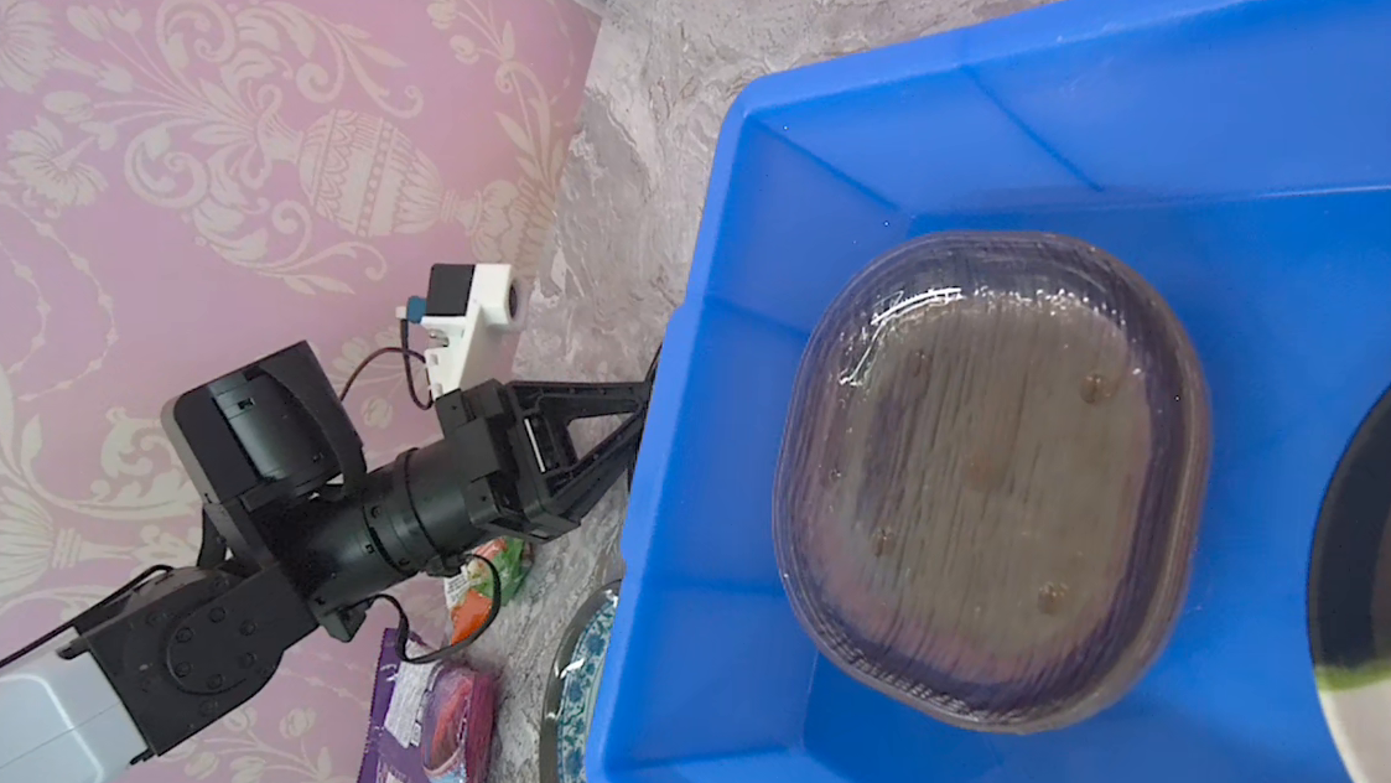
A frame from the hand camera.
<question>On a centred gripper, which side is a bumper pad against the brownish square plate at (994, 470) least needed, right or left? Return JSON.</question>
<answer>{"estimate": "left"}</answer>
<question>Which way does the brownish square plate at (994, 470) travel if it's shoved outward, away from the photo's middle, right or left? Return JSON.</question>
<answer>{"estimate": "right"}</answer>
